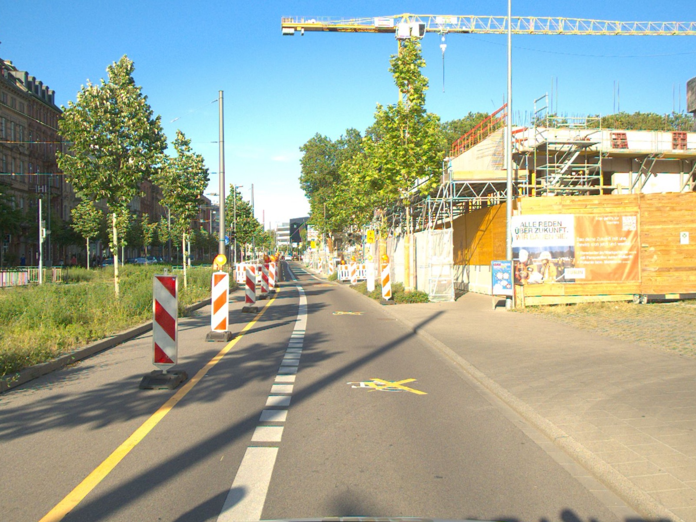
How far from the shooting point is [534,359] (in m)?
9.96

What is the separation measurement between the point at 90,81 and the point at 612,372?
13.9 m

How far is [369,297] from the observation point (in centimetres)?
2683

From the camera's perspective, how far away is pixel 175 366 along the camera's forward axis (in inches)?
378

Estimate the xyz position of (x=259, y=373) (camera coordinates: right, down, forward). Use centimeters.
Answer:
(-114, 139, 906)

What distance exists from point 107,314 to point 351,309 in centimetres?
743

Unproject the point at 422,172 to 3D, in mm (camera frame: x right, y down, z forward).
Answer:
(2638, -2999, 24979)

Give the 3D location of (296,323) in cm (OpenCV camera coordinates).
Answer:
(-117, 135, 1584)

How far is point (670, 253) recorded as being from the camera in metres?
18.4

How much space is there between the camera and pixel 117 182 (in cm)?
1729

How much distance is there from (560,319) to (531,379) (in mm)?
7016

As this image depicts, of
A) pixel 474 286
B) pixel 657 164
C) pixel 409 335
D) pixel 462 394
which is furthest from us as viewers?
pixel 657 164

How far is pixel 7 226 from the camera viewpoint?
195 ft

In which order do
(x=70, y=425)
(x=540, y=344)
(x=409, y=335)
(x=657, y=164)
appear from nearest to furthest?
(x=70, y=425) → (x=540, y=344) → (x=409, y=335) → (x=657, y=164)

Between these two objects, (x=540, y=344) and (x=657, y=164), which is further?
(x=657, y=164)

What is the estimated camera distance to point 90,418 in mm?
6557

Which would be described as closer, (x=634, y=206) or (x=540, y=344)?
(x=540, y=344)

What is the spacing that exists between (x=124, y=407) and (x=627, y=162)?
34780mm

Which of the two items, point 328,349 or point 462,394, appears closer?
point 462,394

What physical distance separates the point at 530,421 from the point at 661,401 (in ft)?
4.49

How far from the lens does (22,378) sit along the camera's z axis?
8001 millimetres

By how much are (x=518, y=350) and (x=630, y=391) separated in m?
3.45

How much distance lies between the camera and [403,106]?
25138mm
